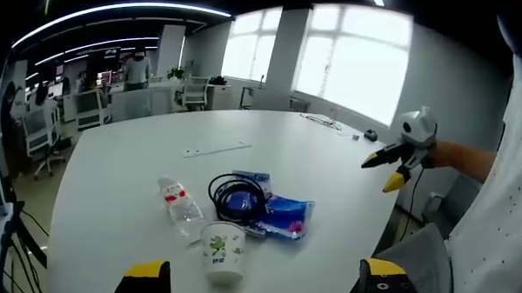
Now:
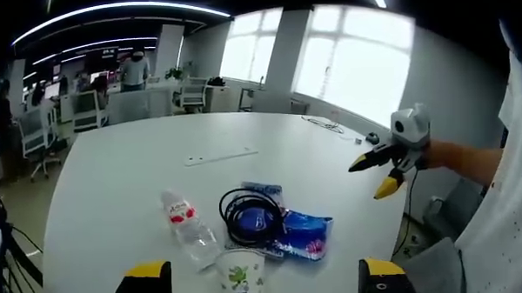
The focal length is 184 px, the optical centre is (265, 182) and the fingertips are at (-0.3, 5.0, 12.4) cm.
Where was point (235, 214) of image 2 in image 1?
[223, 197]
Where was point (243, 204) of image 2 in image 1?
[231, 188]
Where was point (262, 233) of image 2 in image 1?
[246, 213]
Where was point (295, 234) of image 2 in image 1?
[277, 215]
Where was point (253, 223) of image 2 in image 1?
[239, 205]
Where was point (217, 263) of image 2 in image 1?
[203, 237]
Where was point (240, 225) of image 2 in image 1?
[228, 207]
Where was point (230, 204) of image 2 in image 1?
[219, 188]
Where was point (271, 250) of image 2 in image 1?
[253, 228]
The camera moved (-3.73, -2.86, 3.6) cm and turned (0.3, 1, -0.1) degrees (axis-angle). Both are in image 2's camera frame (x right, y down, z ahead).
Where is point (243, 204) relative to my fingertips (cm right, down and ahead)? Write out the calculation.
In image 1: (231, 188)
Lens distortion: small
With the camera's turn undone = (231, 188) rotated by (-0.3, -1, 0.1) degrees = (228, 189)
Parallax in x = 228 − 243 = -15 px
Pixels from centre = 228 − 265 = -37 px
Depth = (focal length × move right − pixels from centre × move ahead) ÷ parallax = (184 × (-3.73) − (-37) × 3.6) ÷ (-15) = (-686.32 − (-133.2)) ÷ (-15) = -553.12 ÷ (-15) = 36.9 cm
Right of the camera = (x − centre x) × depth ÷ focal length = (243 − 265) × 36.9 ÷ 184 = -4.4 cm
Down from the camera = (y − centre y) × depth ÷ focal length = (204 − 182) × 36.9 ÷ 184 = 4.4 cm
From the fingertips = (right, down, depth) − fingertips = (-4.4, 4.4, 36.9) − (-0.3, 5.0, 12.4) = (-4.1, -0.6, 24.5) cm
Would closing now pinch that exact spot? no
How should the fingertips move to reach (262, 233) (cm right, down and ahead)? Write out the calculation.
In image 1: (246, 213)
Lens distortion: small
With the camera's turn undone = (246, 213) rotated by (-0.3, -1, 0.1) degrees = (243, 214)
Parallax in x = 243 − 262 = -19 px
Pixels from centre = 243 − 265 = -22 px
Depth = (focal length × move right − pixels from centre × move ahead) ÷ parallax = (184 × (-3.73) − (-22) × 3.6) ÷ (-19) = (-686.32 − (-79.2)) ÷ (-19) = -607.12 ÷ (-19) = 32.0 cm
Right of the camera ≈ -0.5 cm
Down from the camera ≈ 9.1 cm
From the fingertips = (right, down, depth) − fingertips = (-0.5, 9.1, 32.0) − (-0.3, 5.0, 12.4) = (-0.2, 4.1, 19.6) cm
Would closing now pinch that exact spot? no
